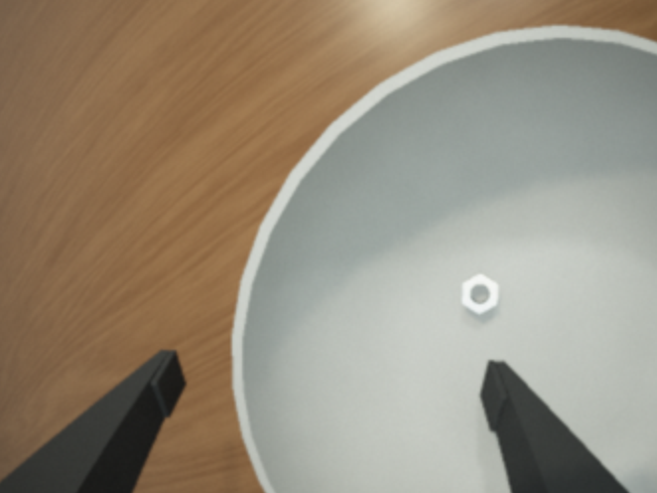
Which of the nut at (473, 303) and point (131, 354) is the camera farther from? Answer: point (131, 354)
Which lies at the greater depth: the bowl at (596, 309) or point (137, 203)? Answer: point (137, 203)
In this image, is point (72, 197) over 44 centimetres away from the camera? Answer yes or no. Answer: no
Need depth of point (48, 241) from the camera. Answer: 20 centimetres
